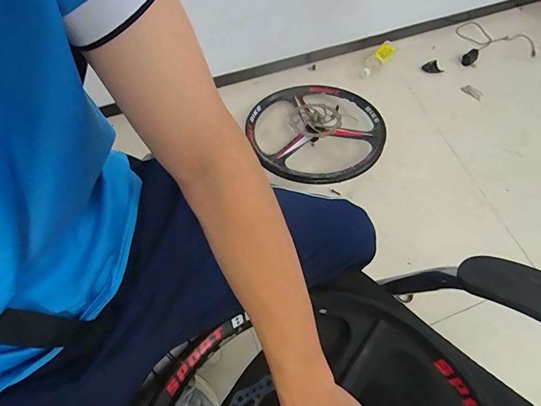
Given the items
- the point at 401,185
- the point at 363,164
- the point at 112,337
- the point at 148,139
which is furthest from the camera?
the point at 401,185

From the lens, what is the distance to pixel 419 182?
1.183 m

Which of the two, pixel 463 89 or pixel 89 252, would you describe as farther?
pixel 463 89

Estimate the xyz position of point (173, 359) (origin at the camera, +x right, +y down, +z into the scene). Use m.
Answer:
(-0.141, 0.225, 0.522)

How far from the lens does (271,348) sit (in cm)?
32.1

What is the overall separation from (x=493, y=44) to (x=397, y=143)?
603mm

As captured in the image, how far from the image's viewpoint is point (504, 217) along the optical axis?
43.71 inches

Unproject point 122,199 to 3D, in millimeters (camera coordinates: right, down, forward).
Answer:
(-182, -4, 440)

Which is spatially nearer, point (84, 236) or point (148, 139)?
point (148, 139)

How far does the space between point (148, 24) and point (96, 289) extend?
30.8 cm

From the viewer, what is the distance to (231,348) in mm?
877

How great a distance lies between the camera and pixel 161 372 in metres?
0.515

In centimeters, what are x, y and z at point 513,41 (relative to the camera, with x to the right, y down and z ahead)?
(92.8, -61.9, 143.2)

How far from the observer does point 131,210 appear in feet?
1.488

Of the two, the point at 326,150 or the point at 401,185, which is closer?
the point at 401,185

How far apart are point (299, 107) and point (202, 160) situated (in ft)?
3.185

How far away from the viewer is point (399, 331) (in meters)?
0.450

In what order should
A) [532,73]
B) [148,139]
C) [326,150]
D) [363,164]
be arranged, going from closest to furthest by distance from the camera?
1. [148,139]
2. [363,164]
3. [326,150]
4. [532,73]

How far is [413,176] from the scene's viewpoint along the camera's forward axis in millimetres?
1179

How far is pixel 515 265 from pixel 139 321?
0.418 m

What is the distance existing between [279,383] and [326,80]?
1.168m

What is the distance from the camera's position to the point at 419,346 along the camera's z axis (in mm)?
427

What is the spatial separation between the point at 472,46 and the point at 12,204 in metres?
1.612
